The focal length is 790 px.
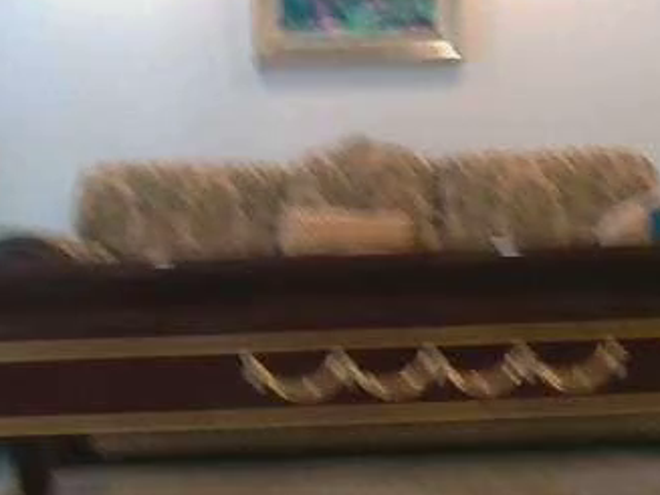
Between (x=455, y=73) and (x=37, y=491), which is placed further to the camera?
(x=455, y=73)

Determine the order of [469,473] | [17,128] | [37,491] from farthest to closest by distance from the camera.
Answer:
[17,128]
[469,473]
[37,491]

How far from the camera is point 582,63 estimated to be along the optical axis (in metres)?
3.173

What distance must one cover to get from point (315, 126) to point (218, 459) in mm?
1462

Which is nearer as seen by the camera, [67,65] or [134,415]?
[134,415]

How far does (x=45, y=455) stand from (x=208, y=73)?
186.7 centimetres

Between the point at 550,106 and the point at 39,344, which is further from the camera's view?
the point at 550,106

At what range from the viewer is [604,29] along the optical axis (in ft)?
10.448

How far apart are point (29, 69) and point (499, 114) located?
182.2cm

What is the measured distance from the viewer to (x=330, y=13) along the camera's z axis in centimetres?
316.0

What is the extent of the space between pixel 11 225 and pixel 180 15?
103.9 cm

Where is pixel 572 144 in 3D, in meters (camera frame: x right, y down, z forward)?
(0.933, -0.390, 3.150)

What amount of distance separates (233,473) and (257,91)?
1627mm

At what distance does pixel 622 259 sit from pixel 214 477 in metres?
1.368

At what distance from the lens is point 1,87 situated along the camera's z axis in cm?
309.8

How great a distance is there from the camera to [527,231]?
8.857ft

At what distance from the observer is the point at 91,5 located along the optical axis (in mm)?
3136

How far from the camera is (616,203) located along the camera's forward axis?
9.193 ft

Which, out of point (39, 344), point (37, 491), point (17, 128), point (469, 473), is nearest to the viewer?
point (39, 344)

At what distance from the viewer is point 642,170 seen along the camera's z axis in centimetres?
284.4

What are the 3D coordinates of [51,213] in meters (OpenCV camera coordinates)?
(-1.081, -0.129, 3.063)

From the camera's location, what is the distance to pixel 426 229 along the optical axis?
2791 millimetres

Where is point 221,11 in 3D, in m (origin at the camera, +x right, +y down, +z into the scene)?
(-0.423, -0.899, 3.150)
